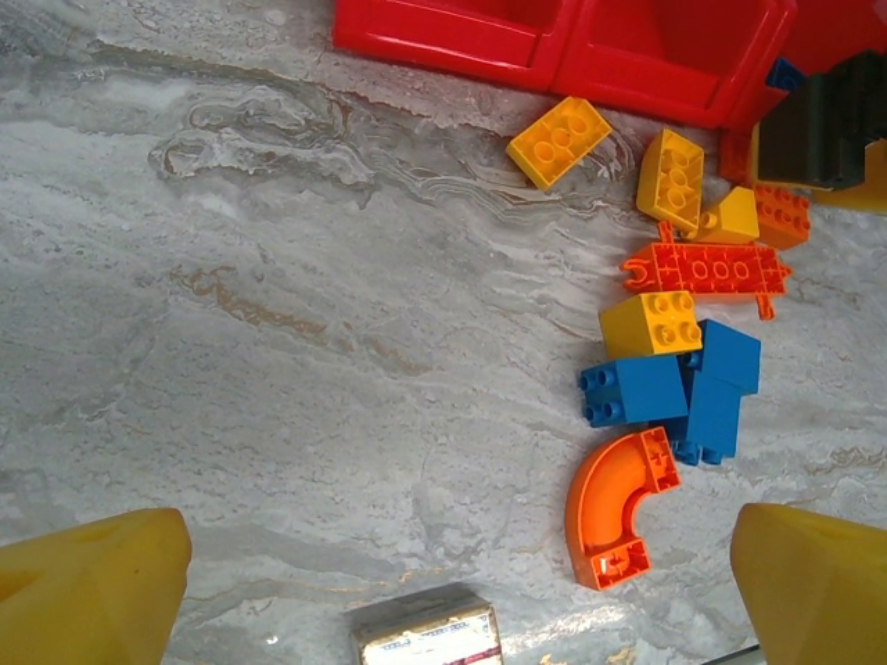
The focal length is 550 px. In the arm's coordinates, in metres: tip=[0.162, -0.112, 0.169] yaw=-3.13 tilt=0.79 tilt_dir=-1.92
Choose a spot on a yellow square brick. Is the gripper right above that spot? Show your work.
Yellow square brick: at (670, 190)
Going straight down, the gripper lands at: (336, 509)
Gap right in the picture: about 0.180 m
Gap up in the picture: about 0.178 m
Picture right, in the arm's axes = (cos(yaw), sin(yaw)) = (cos(-3.13), sin(-3.13)) = (-1.000, -0.012)
Picture up, in the arm's axes = (-sin(yaw), cos(yaw)) = (0.012, -1.000)
Move = gap right * picture right + gap up * picture up = 0.180 * (-1.000, -0.012) + 0.178 * (0.012, -1.000) = (-0.178, -0.180) m
Goal = tip + move = (0.162, -0.112) + (-0.178, -0.180) = (-0.016, -0.292) m
Length of the move = sqrt((-0.178)^2 + (-0.180)^2) = 0.253 m
Lined up (within 0.02 m)? 0.253 >= 0.02, so no
